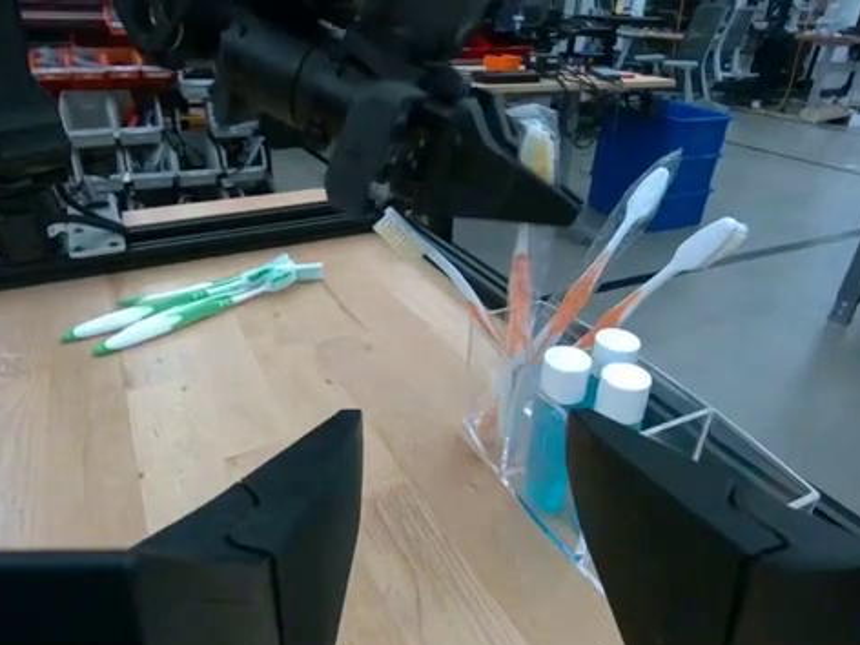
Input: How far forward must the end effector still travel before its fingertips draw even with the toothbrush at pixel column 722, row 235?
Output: around 16.3 cm
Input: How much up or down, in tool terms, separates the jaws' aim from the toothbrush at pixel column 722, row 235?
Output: up by 0.4 cm
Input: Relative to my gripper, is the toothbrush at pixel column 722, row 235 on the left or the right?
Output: right
